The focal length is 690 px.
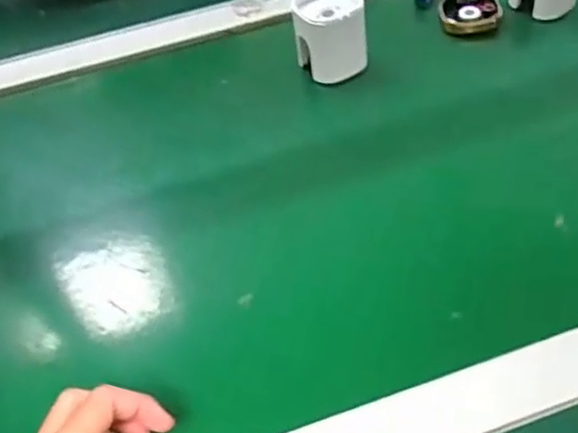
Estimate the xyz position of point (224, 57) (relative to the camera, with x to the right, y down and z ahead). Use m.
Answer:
(-0.059, -0.148, 0.638)

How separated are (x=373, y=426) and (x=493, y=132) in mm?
271

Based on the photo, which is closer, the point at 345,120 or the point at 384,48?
the point at 345,120

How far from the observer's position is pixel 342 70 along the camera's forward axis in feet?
1.935

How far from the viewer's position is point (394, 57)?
2.038ft

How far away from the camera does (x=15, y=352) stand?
1.577 feet

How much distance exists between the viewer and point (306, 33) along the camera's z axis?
0.583 meters

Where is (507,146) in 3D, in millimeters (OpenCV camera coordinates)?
(174, -56, 537)

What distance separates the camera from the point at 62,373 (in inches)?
18.80

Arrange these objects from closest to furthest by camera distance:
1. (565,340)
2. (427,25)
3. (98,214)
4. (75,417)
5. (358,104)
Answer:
(75,417) < (565,340) < (98,214) < (358,104) < (427,25)

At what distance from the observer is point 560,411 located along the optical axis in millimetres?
375

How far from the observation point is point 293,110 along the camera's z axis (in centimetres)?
58.1

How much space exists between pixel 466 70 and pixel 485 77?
0.019 metres

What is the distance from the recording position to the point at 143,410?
1.245 ft

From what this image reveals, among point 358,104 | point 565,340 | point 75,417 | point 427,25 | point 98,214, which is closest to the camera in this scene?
point 75,417

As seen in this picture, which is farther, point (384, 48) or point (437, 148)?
point (384, 48)

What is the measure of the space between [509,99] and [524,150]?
0.218 ft

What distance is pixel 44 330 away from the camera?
1.613 feet

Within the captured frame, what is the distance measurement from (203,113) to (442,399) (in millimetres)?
315

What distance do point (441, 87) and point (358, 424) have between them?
32.1 cm

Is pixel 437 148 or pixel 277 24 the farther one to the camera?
pixel 277 24

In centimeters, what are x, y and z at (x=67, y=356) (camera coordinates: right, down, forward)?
(-15.1, 9.6, 48.3)

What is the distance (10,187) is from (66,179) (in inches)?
1.99
